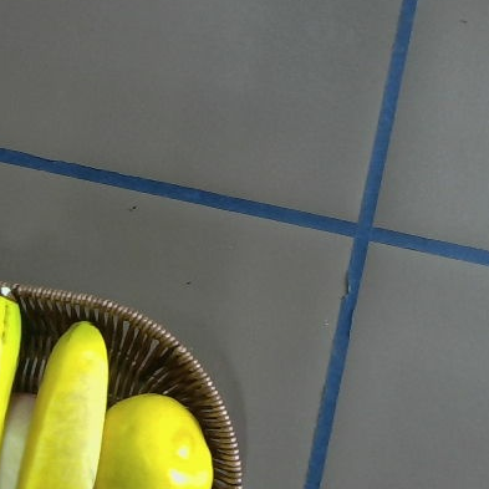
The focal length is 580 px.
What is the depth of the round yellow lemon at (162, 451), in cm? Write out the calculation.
Real size ≈ 6.4 cm
Edge pixels: (101, 451), (209, 451)
Apparent size = 209 − 101 = 108 px
Depth = focal length × real size ÷ apparent size = 580 × 6.4 ÷ 108 = 34.4 cm
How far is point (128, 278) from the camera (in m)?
0.401
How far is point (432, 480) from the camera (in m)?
0.379
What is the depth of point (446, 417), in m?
0.382
